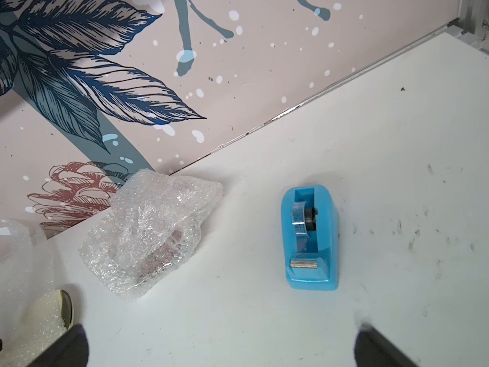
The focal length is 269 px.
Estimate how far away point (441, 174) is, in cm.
28.5
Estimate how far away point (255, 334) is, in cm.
28.3
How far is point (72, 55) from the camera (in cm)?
39.5
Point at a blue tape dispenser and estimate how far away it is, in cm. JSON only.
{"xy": [311, 238], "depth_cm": 28.4}
